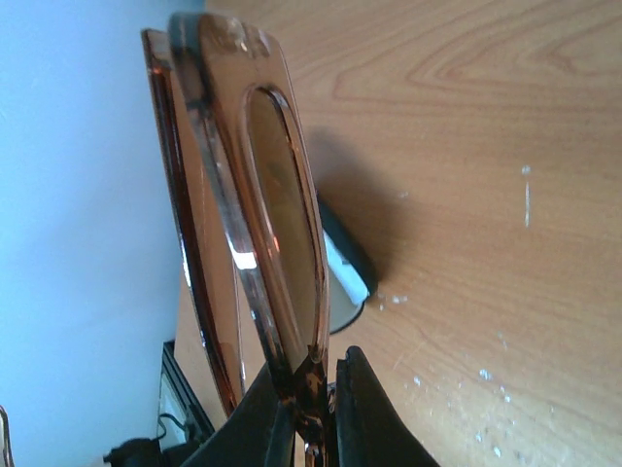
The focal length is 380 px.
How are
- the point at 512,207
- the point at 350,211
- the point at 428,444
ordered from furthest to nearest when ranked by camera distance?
1. the point at 350,211
2. the point at 428,444
3. the point at 512,207

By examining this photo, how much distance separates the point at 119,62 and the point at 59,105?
12.5 centimetres

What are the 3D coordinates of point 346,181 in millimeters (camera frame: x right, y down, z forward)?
(32, -45, 342)

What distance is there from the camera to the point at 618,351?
178 mm

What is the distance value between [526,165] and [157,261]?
0.73 m

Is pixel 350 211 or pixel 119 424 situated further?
pixel 119 424

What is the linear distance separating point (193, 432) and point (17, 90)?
24.79 inches

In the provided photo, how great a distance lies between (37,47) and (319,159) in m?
0.55

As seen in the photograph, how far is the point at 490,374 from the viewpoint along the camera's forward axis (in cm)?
22.9

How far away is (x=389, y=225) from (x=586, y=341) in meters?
0.15

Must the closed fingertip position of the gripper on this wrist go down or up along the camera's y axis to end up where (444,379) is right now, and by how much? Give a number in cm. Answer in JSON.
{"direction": "down", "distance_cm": 6.7}

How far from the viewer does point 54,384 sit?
73.4 centimetres

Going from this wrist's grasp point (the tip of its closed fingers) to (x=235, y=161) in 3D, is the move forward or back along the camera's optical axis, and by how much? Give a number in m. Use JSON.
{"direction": "back", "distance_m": 0.034}

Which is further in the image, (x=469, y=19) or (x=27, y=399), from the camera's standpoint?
(x=27, y=399)

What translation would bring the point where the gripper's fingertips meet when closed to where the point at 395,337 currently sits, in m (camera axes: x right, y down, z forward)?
(0.063, 0.048, 0.196)

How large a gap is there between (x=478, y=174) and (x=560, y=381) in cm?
12.4

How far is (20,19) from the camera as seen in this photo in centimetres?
58.6

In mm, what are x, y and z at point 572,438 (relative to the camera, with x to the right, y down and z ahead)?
(134, 106, 193)

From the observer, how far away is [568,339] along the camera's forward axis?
0.20m

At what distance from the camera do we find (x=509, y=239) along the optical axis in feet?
0.72

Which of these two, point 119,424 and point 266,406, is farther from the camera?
point 119,424

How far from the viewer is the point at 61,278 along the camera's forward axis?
2.289 ft

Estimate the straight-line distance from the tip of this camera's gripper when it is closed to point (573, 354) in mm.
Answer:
168

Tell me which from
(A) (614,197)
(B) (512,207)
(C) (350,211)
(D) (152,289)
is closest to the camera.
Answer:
(A) (614,197)

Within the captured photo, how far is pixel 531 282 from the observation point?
0.691 ft

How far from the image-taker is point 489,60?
0.761 feet

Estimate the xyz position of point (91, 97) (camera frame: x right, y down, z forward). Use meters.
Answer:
(-0.383, -0.234, 0.659)
